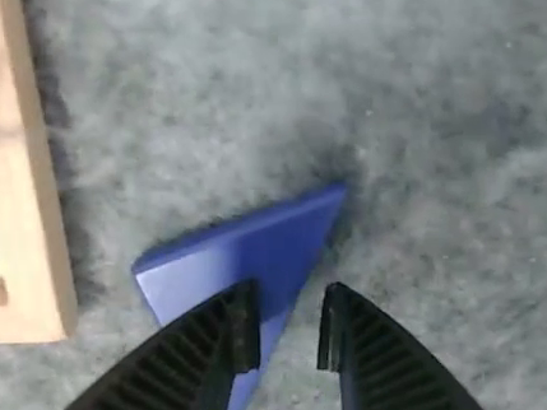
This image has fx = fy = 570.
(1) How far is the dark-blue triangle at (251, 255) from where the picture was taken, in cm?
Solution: Around 12.1 cm.
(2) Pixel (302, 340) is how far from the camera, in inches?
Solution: I'd say 5.1 in.
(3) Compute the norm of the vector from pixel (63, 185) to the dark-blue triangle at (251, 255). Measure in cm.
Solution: Straight line: 4.1 cm.
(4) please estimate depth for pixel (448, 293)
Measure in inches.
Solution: 4.9 in or so.
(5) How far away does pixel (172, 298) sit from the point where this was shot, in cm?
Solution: 12.6 cm, roughly.
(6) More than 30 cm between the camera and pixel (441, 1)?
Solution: no
